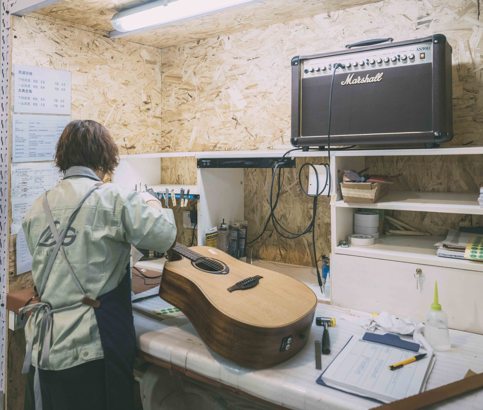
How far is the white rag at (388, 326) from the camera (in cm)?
126.9
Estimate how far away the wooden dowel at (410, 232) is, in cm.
168.9
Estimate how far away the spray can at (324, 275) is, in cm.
164.8
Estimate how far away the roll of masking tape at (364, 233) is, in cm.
160.5
